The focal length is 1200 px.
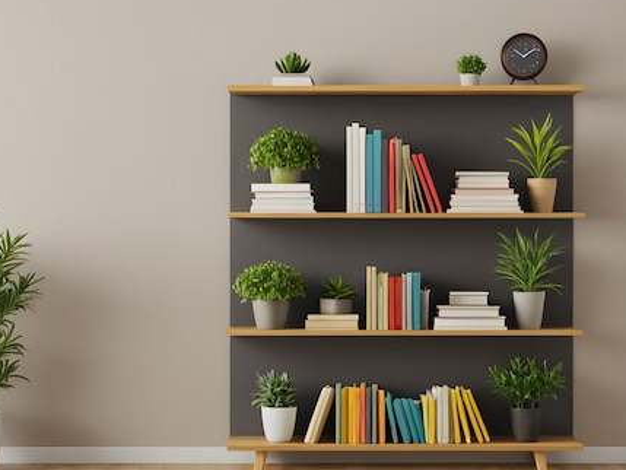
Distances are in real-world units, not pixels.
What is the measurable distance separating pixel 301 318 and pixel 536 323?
1.03m

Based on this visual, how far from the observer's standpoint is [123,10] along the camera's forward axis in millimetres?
5423

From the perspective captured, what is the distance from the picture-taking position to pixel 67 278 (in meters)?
5.41

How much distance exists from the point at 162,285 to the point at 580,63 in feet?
6.99

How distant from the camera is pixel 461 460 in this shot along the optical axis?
541cm

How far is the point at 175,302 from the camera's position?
5427mm

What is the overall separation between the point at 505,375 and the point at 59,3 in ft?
8.51

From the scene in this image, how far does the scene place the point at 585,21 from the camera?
17.9ft

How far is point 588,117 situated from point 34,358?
2.73 meters

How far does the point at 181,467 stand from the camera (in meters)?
5.33

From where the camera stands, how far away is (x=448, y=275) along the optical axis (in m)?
5.42

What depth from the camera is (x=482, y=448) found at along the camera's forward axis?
5132 millimetres

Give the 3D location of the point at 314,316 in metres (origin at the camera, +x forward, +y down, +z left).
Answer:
(5.21, 0.35, -0.01)

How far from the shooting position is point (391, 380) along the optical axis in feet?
17.8

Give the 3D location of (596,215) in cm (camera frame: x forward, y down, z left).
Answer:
(546, -9, -127)

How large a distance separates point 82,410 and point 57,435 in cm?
16

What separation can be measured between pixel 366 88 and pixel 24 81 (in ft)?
5.12

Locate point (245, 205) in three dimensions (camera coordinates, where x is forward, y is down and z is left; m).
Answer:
(5.41, -0.13, 0.30)
